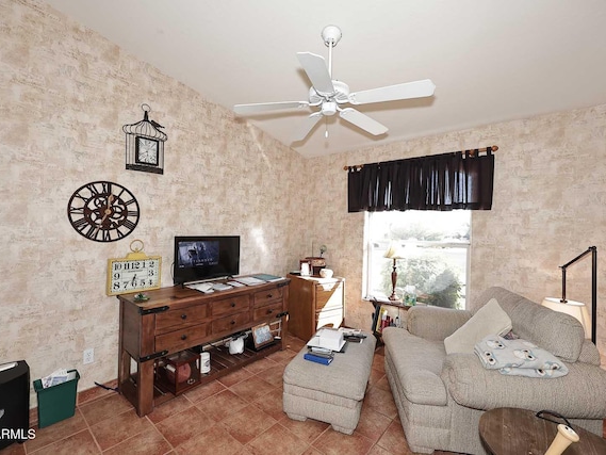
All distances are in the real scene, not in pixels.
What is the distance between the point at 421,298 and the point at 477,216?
113 centimetres

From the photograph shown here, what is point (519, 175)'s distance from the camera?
290 centimetres

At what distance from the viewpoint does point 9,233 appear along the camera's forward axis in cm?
199

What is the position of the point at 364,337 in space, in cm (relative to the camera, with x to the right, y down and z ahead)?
(55, 99, 265)

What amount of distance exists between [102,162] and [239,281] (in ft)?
5.39

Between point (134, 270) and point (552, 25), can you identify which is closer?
point (552, 25)

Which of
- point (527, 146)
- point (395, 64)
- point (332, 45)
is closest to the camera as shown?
point (332, 45)

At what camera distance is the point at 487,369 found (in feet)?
5.59

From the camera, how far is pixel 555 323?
1812 millimetres

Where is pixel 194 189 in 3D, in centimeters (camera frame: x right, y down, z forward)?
(-113, -40, 303)

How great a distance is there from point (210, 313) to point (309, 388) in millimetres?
1091

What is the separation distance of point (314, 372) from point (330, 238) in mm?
2379

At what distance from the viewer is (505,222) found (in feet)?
9.76

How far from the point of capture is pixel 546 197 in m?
2.77

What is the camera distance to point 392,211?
377cm

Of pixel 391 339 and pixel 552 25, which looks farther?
pixel 391 339

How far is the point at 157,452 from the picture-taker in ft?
6.00

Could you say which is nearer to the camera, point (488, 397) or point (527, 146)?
point (488, 397)

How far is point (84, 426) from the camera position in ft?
6.66

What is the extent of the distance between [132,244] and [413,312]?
2.63 metres

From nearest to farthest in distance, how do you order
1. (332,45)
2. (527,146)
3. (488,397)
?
(488,397) < (332,45) < (527,146)

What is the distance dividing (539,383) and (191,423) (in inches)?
87.7

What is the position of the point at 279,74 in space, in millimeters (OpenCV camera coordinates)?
(-208, -1336, 2553)
